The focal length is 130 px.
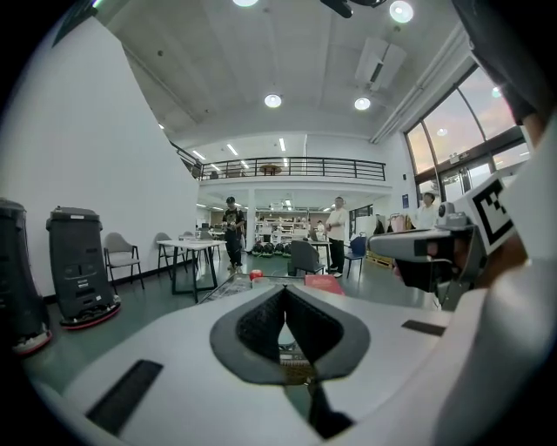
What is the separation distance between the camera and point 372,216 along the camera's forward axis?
194.88 inches

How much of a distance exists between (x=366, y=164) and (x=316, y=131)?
2379 mm

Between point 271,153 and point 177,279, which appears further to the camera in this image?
point 271,153

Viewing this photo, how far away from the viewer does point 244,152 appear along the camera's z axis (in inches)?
281.15

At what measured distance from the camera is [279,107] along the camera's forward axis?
14.239 ft

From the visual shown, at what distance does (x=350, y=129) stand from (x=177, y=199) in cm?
639.4

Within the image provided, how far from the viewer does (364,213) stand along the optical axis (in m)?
6.681

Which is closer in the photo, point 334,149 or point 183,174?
point 183,174

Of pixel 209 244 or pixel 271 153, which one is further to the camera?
pixel 271 153

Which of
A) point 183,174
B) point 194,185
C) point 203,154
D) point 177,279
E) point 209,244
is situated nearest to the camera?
point 209,244

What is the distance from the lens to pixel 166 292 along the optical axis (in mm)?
1366

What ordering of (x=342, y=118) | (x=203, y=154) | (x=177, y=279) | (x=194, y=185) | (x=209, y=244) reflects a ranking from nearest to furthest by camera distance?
(x=209, y=244) → (x=177, y=279) → (x=194, y=185) → (x=342, y=118) → (x=203, y=154)

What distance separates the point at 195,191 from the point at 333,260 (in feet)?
12.313

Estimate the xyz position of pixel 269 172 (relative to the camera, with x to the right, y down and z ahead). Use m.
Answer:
(-0.456, -2.082, 5.132)

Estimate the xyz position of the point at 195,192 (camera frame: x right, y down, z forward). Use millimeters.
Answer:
(-2255, -823, 3079)

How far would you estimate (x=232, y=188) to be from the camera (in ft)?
15.350

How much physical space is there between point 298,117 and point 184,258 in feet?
19.788

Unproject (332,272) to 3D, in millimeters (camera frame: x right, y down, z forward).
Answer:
(1094, 1029, 2549)

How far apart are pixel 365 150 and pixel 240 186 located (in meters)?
5.273

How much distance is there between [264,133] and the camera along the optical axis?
483.2 cm

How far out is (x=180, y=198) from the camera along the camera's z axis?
8.340ft

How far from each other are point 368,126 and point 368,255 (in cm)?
520.2

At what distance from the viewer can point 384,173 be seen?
430.1 cm
